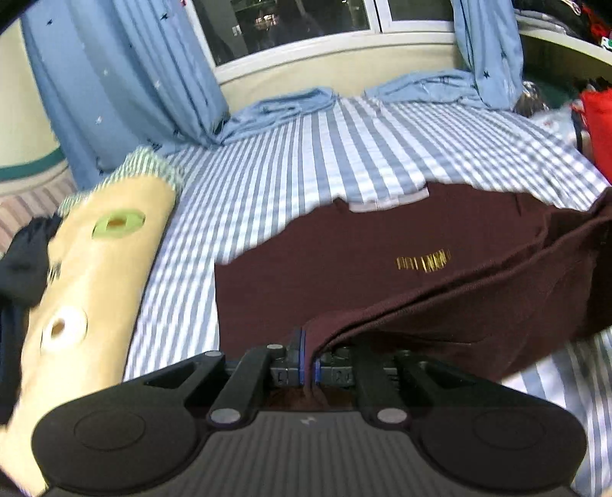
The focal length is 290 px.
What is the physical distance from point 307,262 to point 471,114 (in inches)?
33.83

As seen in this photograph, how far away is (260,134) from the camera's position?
1.031 metres

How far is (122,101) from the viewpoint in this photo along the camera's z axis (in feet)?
3.080

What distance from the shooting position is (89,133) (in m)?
0.999

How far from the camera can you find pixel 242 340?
0.401 metres

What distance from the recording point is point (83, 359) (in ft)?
1.183

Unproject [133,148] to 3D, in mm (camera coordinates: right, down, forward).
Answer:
(-899, -599, 1160)

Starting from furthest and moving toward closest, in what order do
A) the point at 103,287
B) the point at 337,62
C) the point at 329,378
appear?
the point at 337,62 → the point at 103,287 → the point at 329,378

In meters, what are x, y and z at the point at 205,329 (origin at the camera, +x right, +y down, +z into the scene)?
(-0.181, 0.110, 0.463)

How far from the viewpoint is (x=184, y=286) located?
0.549 m

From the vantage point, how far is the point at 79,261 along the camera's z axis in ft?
1.562

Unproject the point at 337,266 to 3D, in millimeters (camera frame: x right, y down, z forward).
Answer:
(46, 1, 472)

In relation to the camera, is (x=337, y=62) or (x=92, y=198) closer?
(x=92, y=198)

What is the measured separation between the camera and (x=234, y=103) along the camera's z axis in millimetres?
1110

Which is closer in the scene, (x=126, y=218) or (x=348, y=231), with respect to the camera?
(x=348, y=231)

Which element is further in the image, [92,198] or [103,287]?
[92,198]

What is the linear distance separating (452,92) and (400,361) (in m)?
1.223

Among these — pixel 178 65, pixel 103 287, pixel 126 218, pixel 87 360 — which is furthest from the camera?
pixel 178 65

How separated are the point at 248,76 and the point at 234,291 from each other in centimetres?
104.7

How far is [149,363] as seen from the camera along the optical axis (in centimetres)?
43.6

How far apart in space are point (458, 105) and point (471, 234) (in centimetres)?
76.5

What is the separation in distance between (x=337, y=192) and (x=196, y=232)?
0.360 m

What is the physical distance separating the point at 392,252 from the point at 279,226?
0.248 meters
